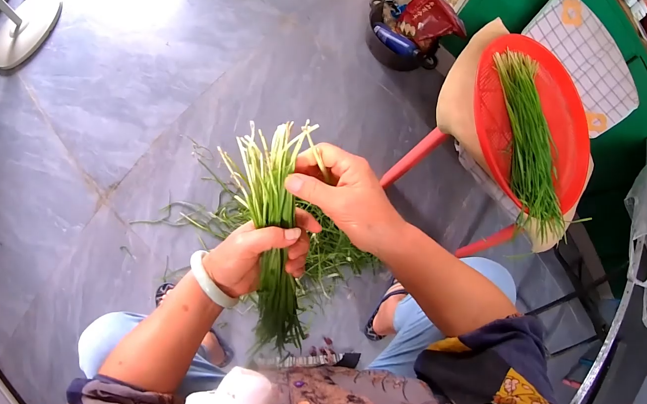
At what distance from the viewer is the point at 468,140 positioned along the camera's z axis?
502mm

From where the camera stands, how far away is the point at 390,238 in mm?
287

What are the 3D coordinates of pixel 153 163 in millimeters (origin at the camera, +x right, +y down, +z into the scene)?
(-447, -100, 715)

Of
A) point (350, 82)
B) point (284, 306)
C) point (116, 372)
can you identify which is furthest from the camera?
point (350, 82)

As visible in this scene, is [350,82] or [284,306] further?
[350,82]

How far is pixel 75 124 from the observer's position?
0.69 m

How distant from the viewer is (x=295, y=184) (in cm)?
28.9

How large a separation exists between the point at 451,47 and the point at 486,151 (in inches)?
22.07

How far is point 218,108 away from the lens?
75.9cm

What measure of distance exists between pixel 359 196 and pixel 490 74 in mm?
420

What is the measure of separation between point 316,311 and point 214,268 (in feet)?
1.69

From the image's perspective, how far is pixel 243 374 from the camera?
0.23 metres

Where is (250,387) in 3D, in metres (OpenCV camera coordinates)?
(-0.051, 0.154, 0.213)

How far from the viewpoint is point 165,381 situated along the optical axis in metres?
0.24

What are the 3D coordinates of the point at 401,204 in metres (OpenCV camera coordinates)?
(0.227, 0.008, 0.868)

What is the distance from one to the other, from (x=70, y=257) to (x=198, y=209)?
0.42 m

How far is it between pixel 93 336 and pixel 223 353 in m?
0.43

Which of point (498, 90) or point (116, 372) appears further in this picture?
point (498, 90)

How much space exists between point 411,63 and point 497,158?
446mm

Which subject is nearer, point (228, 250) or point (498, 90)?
point (228, 250)

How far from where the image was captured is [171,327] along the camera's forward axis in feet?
0.88

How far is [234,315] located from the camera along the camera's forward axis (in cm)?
71.8

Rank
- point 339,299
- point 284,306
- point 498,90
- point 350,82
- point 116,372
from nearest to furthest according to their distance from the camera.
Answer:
point 116,372 < point 284,306 < point 498,90 < point 339,299 < point 350,82
